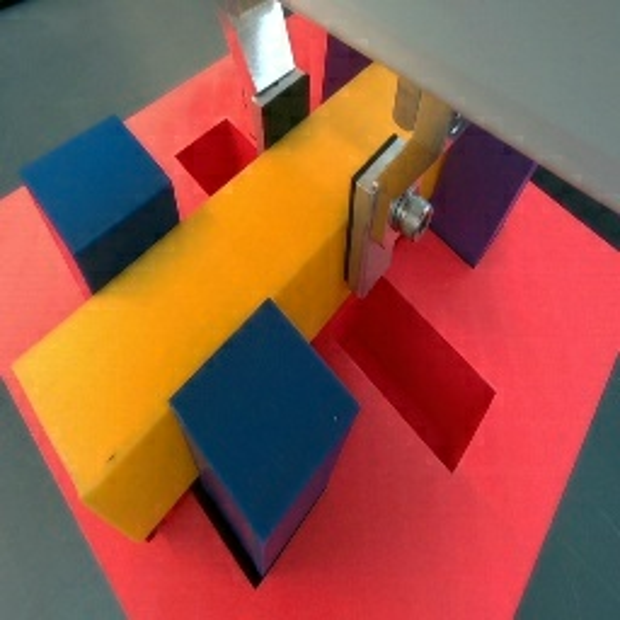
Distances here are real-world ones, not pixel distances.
Any idea how far pixel (345, 296) is from pixel (105, 296)? Round it. Answer: 0.08 metres
what depth is pixel (553, 289) at
Round it. Answer: 0.17 metres
Please determine whether pixel (107, 325) is closer to the camera than pixel (517, 175). True or false? Answer: true
Find the distance between pixel (412, 313) and the camera. Round it. Answer: 0.17 metres
I'm wondering how far pixel (107, 325) is from pixel (517, 175). Round it. Answer: 0.14 metres
Tell me which of pixel (105, 296) and pixel (345, 296) is more distant from the lens. Answer: pixel (345, 296)
how far apart pixel (553, 289) and pixel (488, 592)
Round it. Answer: 0.11 metres
